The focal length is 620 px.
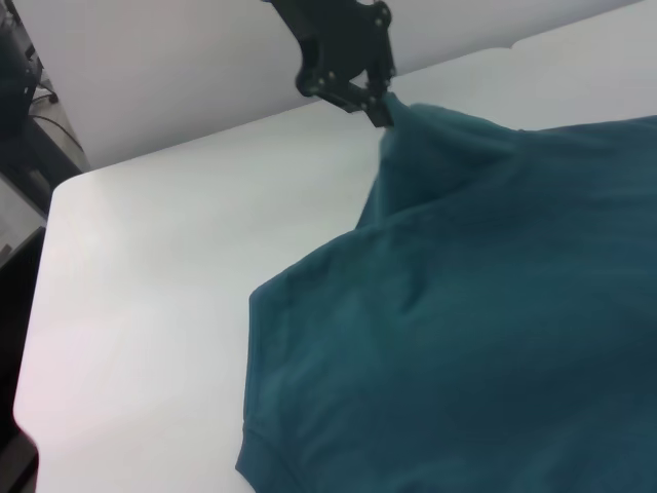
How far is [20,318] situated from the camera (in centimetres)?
64.1

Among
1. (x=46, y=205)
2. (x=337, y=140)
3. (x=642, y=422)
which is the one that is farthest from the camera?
(x=46, y=205)

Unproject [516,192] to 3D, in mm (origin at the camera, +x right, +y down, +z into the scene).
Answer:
(147, -45, 505)

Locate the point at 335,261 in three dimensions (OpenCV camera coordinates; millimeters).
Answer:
(0, 10, 479)

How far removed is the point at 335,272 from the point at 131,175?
0.353 metres

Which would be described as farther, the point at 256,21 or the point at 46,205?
the point at 46,205

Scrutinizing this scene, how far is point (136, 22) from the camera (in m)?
0.697

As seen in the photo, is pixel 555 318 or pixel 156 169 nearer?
pixel 555 318

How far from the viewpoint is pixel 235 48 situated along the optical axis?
0.734 meters

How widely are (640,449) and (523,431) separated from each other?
0.056m

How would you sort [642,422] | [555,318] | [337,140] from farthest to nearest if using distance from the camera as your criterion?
[337,140] > [555,318] > [642,422]

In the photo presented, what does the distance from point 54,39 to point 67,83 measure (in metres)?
0.051

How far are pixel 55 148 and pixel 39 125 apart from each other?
71 mm

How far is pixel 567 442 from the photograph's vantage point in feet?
1.067

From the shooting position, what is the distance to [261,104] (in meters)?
0.781

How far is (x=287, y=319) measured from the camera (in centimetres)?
44.2

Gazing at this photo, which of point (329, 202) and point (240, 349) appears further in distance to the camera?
point (329, 202)

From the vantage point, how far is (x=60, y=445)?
40.2 centimetres

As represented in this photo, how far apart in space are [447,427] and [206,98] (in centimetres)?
54.8

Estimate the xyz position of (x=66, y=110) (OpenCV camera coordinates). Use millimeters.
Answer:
(-318, -163, 742)

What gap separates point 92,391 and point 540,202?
1.186ft

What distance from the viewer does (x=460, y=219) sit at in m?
0.492

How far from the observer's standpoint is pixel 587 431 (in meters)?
0.328
